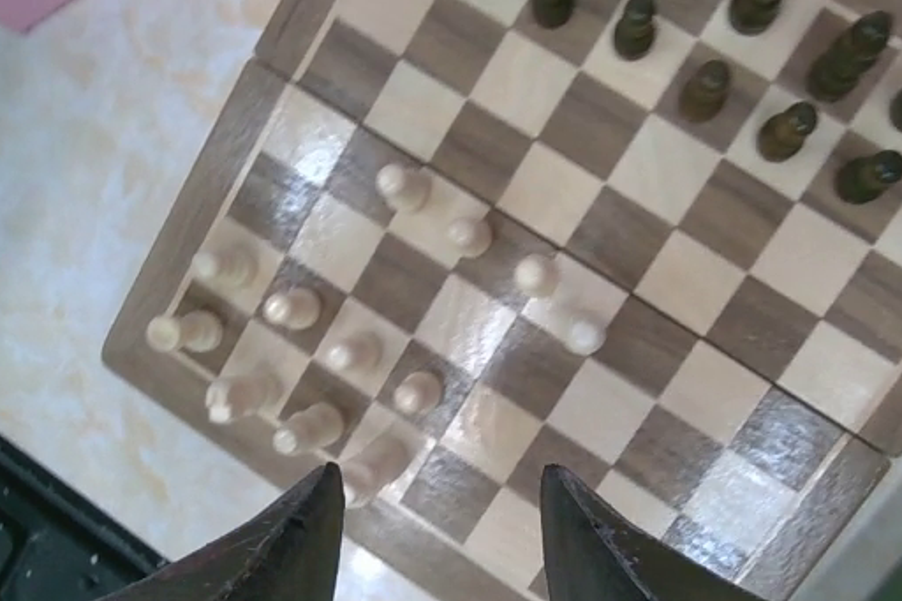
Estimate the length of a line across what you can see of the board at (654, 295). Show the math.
Real size ~ 28.3 cm
Endpoints: (269, 32), (887, 454)
Size in pixels = sqrt((887 - 269)**2 + (454 - 32)**2) = 748 px
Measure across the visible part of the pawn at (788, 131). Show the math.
Real size ~ 1.4 cm
Endpoints: (773, 116), (803, 146)
Size in pixels = sqrt((803 - 773)**2 + (146 - 116)**2) = 42 px
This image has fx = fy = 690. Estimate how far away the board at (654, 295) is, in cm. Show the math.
Depth = focal length * real size / size in pixels = 690 * 28.3 / 748 = 26.1 cm
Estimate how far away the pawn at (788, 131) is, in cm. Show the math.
Depth = focal length * real size / size in pixels = 690 * 1.4 / 42 = 23.0 cm
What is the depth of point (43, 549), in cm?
33.7
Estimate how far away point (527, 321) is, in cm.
26.4
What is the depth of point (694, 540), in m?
0.261
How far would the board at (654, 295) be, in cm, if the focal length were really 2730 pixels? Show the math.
Depth = focal length * real size / size in pixels = 2730 * 28.3 / 748 = 103.3 cm
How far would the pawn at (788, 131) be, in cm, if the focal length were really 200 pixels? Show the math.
Depth = focal length * real size / size in pixels = 200 * 1.4 / 42 = 6.7 cm
